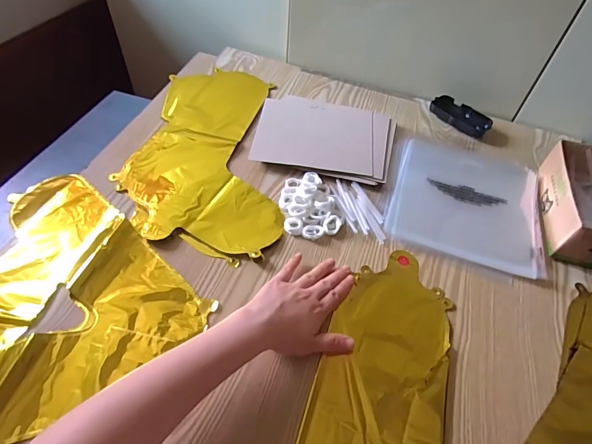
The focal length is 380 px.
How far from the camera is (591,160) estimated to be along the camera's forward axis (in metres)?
0.585

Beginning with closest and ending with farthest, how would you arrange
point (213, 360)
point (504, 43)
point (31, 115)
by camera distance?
point (213, 360) < point (504, 43) < point (31, 115)

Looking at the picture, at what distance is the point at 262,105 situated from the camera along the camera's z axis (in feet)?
2.279

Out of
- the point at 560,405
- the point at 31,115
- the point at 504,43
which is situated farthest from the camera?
the point at 31,115

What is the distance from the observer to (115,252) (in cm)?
48.1

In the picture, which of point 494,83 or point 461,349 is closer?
point 461,349

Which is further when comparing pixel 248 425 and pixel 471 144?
pixel 471 144

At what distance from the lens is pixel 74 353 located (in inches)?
15.95

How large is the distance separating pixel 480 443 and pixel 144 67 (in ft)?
3.655

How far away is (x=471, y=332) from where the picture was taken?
0.454 meters

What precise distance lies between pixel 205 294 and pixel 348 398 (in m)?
0.200

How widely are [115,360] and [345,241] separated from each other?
0.310 meters

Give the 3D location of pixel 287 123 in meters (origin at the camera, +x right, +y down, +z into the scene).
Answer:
(-0.014, -0.168, 0.657)

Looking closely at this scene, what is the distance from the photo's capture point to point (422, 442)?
0.373 m

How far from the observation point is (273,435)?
0.372 meters

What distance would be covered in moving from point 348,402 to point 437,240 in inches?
10.21

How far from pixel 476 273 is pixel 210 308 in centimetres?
34.8

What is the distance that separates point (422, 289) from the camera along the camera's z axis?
48.4cm

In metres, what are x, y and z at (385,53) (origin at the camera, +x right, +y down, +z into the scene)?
(0.170, -0.321, 0.729)

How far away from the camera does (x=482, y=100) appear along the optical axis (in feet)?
2.379

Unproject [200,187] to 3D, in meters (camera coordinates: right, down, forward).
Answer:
(-0.139, -0.050, 0.561)

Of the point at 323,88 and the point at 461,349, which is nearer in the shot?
the point at 461,349

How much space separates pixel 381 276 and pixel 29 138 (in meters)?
0.969
